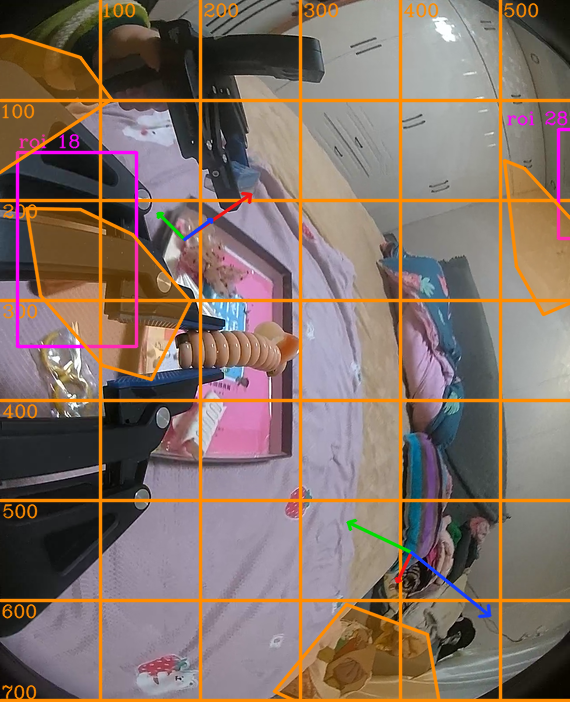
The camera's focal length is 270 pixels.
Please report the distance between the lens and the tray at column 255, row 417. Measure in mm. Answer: 365 millimeters.
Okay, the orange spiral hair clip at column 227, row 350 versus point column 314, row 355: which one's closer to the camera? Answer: The orange spiral hair clip at column 227, row 350.
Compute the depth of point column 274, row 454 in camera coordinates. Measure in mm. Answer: 358 millimeters.
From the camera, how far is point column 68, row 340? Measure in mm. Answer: 185 millimeters.
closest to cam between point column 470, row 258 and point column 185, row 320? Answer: Point column 185, row 320.
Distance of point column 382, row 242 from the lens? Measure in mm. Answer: 1632 millimeters.
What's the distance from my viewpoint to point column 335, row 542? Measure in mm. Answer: 448 millimeters.
